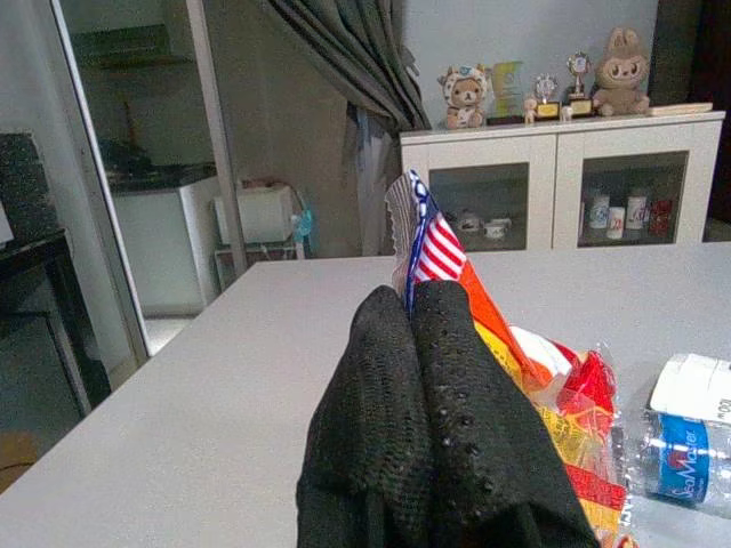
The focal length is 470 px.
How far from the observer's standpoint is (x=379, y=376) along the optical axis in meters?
0.066

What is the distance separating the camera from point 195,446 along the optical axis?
1.205 ft

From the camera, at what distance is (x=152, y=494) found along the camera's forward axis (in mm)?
322

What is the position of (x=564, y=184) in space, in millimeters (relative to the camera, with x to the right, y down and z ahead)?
(451, -200, 1075)

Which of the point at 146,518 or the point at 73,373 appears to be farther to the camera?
the point at 73,373

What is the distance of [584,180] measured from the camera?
1.114 meters

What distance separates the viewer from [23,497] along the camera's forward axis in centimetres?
33.2

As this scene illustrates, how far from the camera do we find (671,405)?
0.325m

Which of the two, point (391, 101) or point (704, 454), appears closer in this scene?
point (704, 454)

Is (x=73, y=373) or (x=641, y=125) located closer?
(x=641, y=125)

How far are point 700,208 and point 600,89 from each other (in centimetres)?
42.1

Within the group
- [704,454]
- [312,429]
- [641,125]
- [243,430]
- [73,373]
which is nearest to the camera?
[312,429]

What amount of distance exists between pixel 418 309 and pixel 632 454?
27.0cm

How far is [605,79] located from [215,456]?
4.356ft

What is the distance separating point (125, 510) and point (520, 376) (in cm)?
30.9

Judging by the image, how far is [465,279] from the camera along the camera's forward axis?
0.345 ft

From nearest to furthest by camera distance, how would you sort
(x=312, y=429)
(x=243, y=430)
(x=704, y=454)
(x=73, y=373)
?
(x=312, y=429) → (x=704, y=454) → (x=243, y=430) → (x=73, y=373)

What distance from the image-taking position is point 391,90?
51.17 inches

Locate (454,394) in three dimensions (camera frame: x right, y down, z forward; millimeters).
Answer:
(11, 17, 62)

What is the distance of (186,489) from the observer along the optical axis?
324mm

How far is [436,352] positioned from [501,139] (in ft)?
3.509

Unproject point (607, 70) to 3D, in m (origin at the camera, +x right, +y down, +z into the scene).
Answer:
(0.628, -0.532, 1.229)

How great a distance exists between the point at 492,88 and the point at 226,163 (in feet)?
2.683
